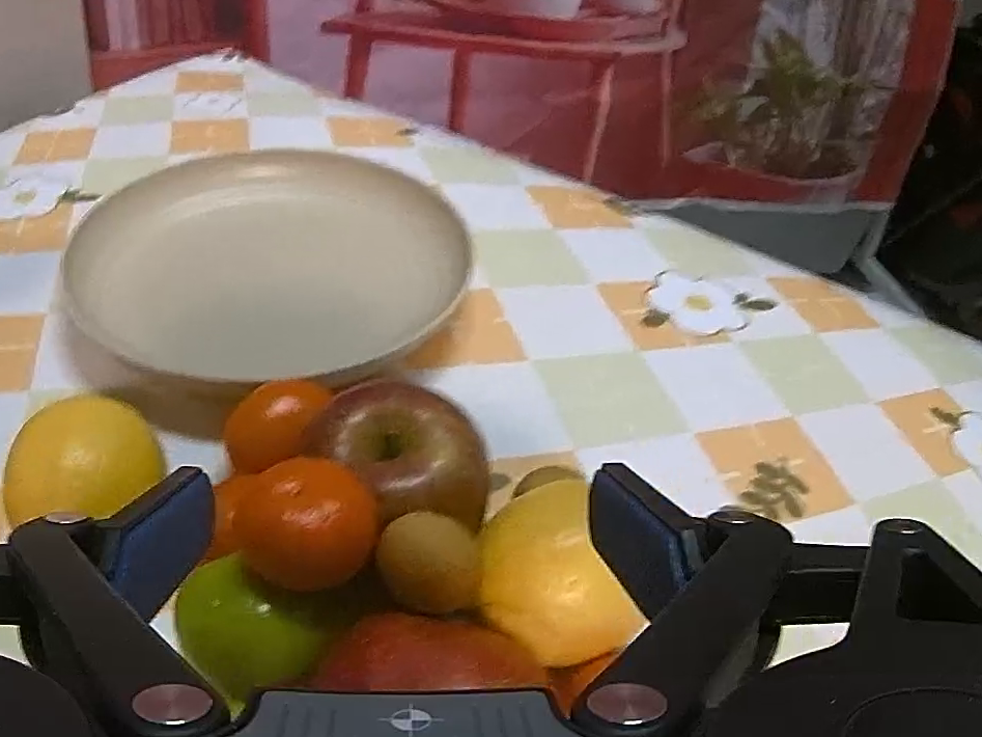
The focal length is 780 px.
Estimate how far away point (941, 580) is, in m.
0.070
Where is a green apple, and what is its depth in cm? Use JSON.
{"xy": [246, 620], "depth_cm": 19.0}
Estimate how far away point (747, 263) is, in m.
0.429
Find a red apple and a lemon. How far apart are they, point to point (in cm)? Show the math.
Red apple: at (399, 438), depth ~ 23.1 cm
Lemon: at (557, 573), depth ~ 19.9 cm
Difference in the image plane ~ 5.4 cm
Depth difference = 23.1 - 19.9 = 3.2 cm
Straight-line distance = sqrt(difference in the image plane**2 + depth difference**2) = sqrt(5.4**2 + 3.2**2) = 6.3 cm
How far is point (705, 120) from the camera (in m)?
1.009
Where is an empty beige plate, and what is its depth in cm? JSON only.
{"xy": [269, 262], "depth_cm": 38.7}
